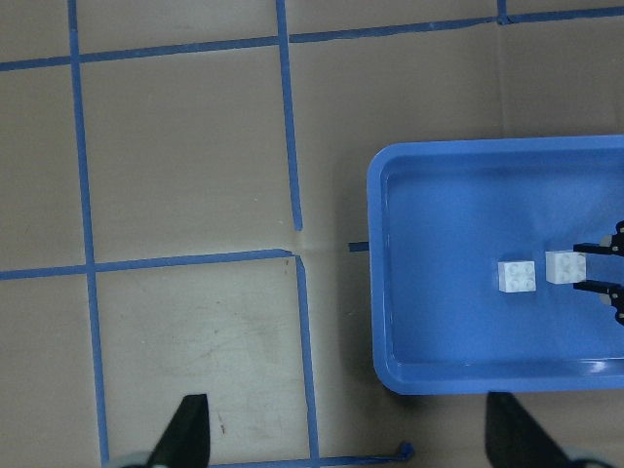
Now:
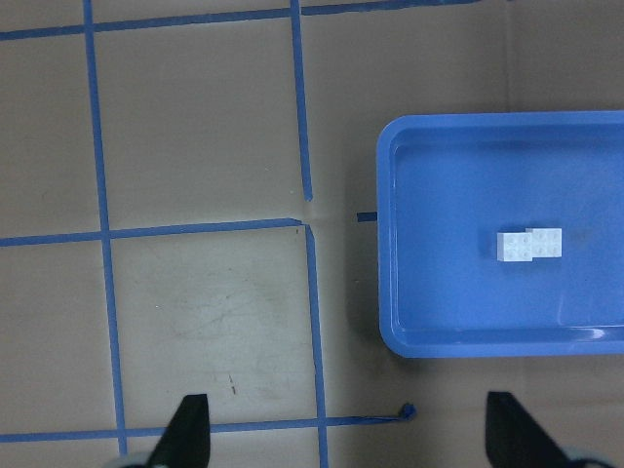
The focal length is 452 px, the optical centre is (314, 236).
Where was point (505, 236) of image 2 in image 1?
[506, 266]
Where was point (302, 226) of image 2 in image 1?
[293, 257]
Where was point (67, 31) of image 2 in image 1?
[53, 63]
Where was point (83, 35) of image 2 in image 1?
[69, 66]
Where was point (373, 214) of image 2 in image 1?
[365, 243]
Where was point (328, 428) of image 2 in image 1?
[321, 467]
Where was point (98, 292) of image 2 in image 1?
[83, 327]
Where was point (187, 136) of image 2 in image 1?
[174, 166]
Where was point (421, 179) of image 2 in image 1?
[415, 208]
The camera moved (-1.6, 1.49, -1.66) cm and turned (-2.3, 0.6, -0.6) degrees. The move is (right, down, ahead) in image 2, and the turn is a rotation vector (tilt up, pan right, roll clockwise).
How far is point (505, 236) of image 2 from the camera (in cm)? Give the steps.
Same point in image 1: (506, 266)
Lens distortion: small
With the camera's turn undone = (506, 266) rotated by (2.3, -0.6, 0.6) degrees = (500, 250)
Parallax in y = 250 - 236 = 14 px
Pixels from centre = 250 - 236 = 14 px
Depth = (focal length * move down - pixels from centre * move ahead) / parallax = (452 * 1.49 - 14 * (-1.66)) / 14 = (673.48 - (-23.24)) / 14 = 696.72 / 14 = 49.8 cm
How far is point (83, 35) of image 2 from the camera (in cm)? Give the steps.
Same point in image 1: (69, 66)
Lens distortion: small
With the camera's turn undone = (69, 66) rotated by (2.3, -0.6, 0.6) degrees = (61, 41)
Parallax in x = 61 - 83 = -22 px
Pixels from centre = 61 - 314 = -253 px
Depth = (focal length * move right - pixels from centre * move ahead) / parallax = (452 * (-1.6) - (-253) * (-1.66)) / (-22) = (-723.2 - 419.98) / (-22) = -1143.18 / (-22) = 52.0 cm
